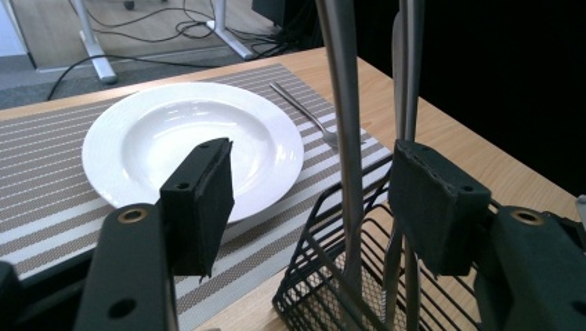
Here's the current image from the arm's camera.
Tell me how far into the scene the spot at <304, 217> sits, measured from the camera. It's about 30.3 cm away.
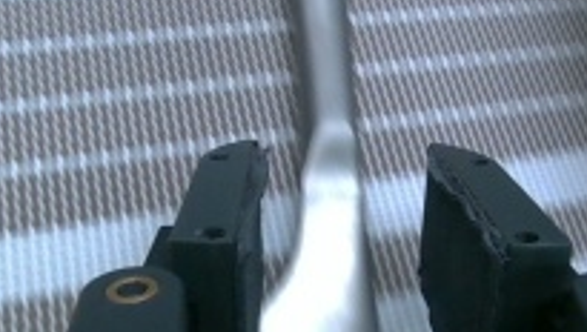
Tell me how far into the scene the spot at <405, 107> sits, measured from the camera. It's about 12.8 cm away.
